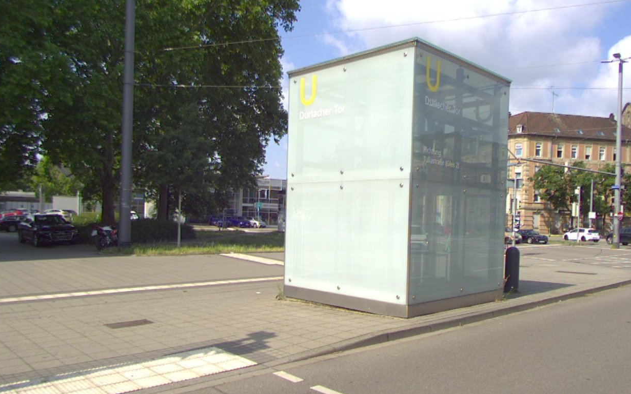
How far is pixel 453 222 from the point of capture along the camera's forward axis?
868 centimetres

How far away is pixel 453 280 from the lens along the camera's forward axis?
867cm

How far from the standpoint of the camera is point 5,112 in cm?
1753

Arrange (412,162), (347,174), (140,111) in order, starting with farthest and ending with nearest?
(140,111), (347,174), (412,162)

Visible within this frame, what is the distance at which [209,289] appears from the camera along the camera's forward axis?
35.1 feet

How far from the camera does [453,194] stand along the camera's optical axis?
874 cm

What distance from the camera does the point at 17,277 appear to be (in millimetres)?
11133

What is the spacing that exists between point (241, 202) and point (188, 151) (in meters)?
55.7

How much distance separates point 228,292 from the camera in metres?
10.6

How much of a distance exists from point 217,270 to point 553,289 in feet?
27.6

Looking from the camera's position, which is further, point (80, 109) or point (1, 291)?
point (80, 109)

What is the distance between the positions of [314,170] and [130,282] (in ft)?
16.8

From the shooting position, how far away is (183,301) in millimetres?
9324

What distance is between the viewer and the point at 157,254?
16899 mm

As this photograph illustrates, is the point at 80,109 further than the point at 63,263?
Yes

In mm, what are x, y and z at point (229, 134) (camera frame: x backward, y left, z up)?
(-36436, 6212, 4312)

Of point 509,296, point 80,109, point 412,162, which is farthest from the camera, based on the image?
point 80,109

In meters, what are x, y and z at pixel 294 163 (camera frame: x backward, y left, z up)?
(-9.26, 0.38, 0.57)

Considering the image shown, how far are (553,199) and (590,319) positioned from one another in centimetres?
7469

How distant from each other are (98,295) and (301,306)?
12.9 ft

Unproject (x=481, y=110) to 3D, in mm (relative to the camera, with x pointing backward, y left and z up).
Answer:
(-9387, -2994, 1502)

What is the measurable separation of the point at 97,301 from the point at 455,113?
7023 millimetres

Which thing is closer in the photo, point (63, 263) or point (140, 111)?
point (63, 263)
